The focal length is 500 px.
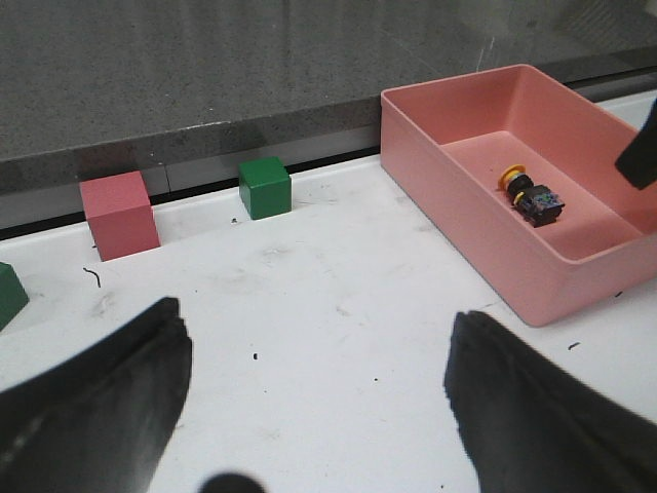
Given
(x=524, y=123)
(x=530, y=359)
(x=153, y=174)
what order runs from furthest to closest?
(x=524, y=123)
(x=153, y=174)
(x=530, y=359)

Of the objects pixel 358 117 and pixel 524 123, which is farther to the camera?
pixel 524 123

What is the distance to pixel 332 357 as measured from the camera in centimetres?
44.0

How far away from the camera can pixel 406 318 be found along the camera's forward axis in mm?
477

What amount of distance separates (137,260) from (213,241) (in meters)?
0.078

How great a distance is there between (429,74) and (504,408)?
640 mm

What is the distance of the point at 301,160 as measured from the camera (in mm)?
634

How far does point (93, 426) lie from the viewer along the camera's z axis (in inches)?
2.96

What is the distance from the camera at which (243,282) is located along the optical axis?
0.502m

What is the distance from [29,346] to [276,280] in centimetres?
22.1

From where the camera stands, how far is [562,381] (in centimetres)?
7.9

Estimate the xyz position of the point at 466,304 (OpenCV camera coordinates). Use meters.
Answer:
(0.134, 0.079, 0.492)

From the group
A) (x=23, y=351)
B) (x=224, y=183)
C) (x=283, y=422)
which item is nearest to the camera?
(x=283, y=422)

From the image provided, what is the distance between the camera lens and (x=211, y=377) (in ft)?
1.378

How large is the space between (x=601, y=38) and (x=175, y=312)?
0.906 meters

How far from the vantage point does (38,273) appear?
49.7cm

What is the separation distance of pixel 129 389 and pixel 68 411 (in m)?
0.017

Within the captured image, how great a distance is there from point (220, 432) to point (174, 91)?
0.390 meters

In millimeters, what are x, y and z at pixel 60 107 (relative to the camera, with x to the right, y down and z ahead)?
(-293, -127, 553)

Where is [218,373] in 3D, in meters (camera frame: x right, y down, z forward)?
(-0.093, 0.125, 0.424)

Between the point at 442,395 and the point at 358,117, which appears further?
the point at 358,117

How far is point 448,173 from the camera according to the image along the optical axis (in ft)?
1.703

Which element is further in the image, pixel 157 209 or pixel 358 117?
pixel 358 117
